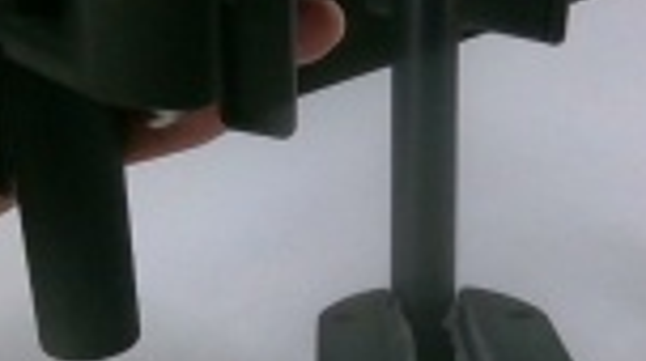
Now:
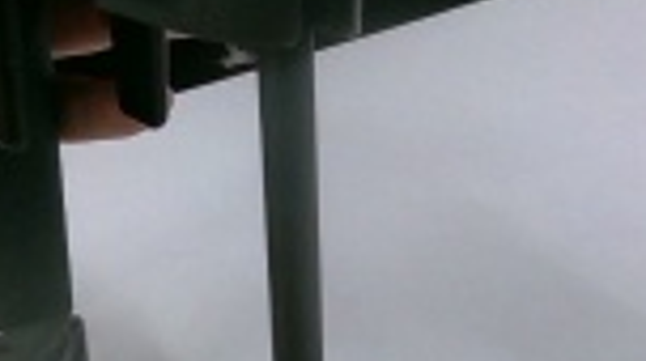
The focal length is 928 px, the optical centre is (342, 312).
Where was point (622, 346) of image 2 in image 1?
out of view
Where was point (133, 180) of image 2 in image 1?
[191, 206]
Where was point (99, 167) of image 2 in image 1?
[156, 193]
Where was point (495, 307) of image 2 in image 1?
[576, 337]
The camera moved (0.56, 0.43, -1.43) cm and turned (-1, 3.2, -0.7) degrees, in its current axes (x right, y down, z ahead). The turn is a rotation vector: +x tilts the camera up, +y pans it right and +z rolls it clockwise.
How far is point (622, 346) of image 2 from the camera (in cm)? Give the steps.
In image 1: out of view, so can't triangulate
Depth by eye: about 25.7 cm
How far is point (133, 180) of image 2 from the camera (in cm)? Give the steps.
In image 1: (191, 206)
Lens distortion: small
With the camera's turn undone = (191, 206) rotated by (1, -3.2, 0.7) degrees = (138, 186)
Shift in y = 186 - 180 = 6 px, too small to triangulate
Depth by eye: about 41.5 cm
